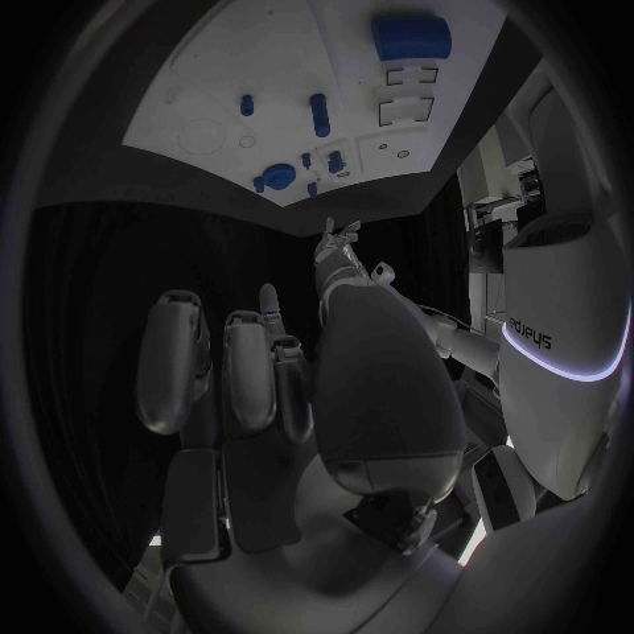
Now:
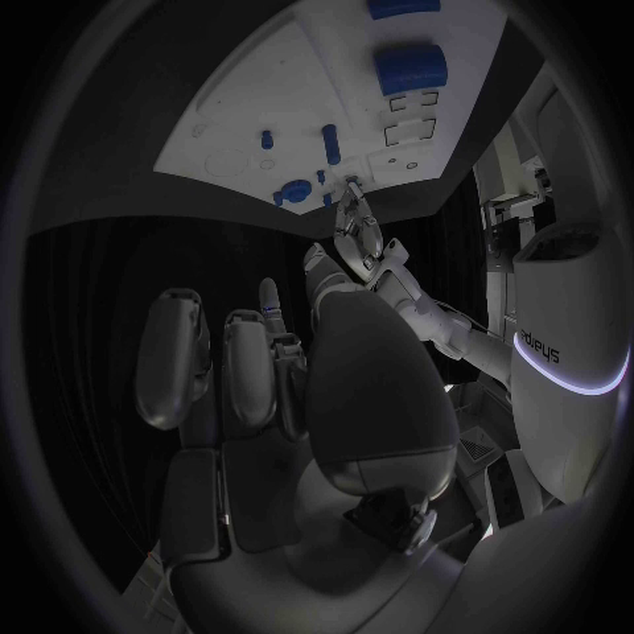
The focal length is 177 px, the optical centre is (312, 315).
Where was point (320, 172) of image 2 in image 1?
[305, 155]
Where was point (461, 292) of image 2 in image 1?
[444, 293]
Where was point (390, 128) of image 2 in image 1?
[384, 104]
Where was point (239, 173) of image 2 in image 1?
[216, 151]
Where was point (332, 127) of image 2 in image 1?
[321, 97]
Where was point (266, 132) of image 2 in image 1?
[246, 97]
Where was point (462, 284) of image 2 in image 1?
[446, 285]
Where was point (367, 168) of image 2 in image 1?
[356, 154]
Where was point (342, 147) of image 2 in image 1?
[332, 121]
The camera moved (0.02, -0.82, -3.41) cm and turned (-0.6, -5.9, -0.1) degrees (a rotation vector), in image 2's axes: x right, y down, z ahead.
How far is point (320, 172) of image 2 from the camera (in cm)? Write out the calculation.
Match in image 1: (305, 155)
Lens distortion: too large to triangulate
Estimated depth: about 27.9 cm
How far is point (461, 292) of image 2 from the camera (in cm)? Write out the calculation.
Match in image 1: (444, 293)
Lens distortion: too large to triangulate
Estimated depth: about 111.1 cm
